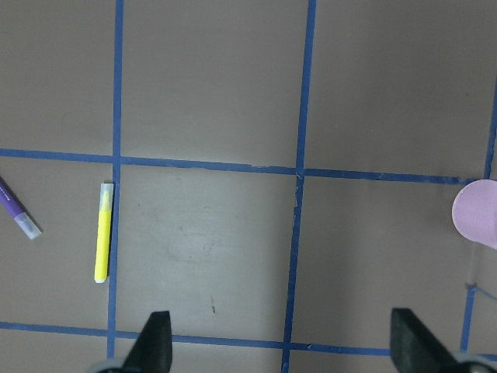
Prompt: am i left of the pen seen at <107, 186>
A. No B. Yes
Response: A

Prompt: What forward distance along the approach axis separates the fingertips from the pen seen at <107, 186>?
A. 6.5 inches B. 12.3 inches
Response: B

